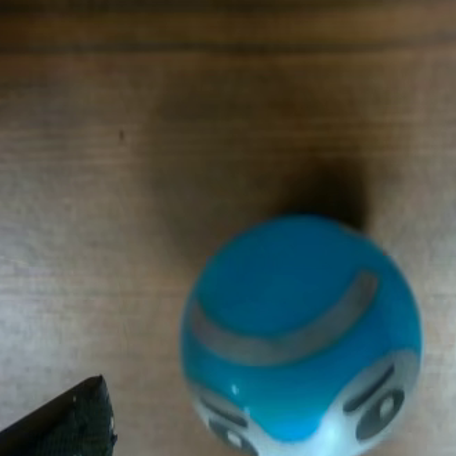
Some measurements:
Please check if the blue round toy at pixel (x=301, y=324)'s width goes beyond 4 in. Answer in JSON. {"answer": false}
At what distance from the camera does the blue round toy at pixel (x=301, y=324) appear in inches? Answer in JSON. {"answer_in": 3.4}
